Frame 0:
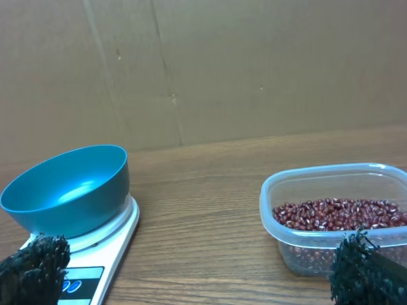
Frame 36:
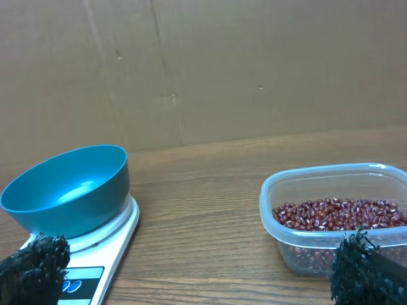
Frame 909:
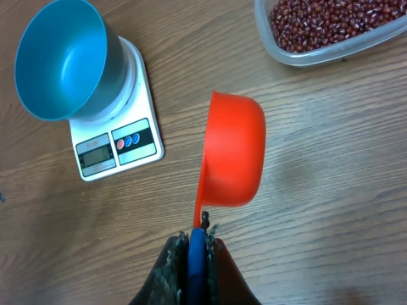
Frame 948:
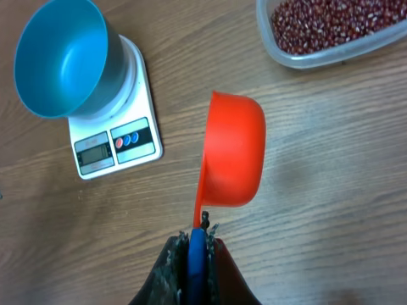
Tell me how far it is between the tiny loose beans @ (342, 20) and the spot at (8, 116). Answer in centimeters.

59.3 centimetres

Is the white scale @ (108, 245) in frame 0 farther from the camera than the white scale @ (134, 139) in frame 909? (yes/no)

no

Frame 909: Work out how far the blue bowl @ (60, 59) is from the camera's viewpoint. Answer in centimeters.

43.1 centimetres

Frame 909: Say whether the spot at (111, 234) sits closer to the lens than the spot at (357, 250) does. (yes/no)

no

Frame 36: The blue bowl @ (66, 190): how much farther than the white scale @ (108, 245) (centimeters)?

9.3 centimetres

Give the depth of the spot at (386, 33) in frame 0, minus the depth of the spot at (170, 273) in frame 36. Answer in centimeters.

17.7 centimetres

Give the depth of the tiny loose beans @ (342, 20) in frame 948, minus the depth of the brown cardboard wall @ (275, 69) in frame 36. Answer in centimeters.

-26.5 centimetres

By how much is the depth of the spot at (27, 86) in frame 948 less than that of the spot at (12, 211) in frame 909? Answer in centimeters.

12.3 centimetres

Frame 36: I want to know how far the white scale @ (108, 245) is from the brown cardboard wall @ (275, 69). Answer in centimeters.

44.1 centimetres

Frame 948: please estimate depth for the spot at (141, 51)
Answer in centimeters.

43.8 centimetres

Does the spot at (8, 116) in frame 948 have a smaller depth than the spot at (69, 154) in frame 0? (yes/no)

no

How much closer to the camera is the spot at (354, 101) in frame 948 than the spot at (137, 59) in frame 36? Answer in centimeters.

26.2 centimetres

